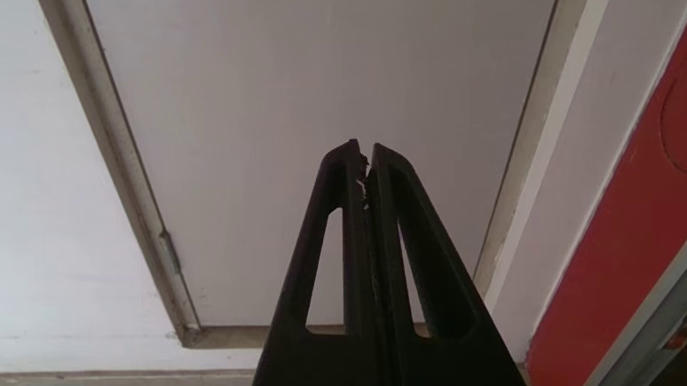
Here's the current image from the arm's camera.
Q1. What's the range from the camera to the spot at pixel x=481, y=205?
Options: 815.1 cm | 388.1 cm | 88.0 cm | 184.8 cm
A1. 88.0 cm

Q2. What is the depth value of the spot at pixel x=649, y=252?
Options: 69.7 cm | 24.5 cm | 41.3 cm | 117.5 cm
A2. 69.7 cm

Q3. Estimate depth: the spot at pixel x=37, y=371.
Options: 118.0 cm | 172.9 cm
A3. 118.0 cm

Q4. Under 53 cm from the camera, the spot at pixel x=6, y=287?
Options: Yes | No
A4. No

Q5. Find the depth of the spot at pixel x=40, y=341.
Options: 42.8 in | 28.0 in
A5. 42.8 in

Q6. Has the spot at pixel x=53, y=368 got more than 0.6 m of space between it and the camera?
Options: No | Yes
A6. Yes

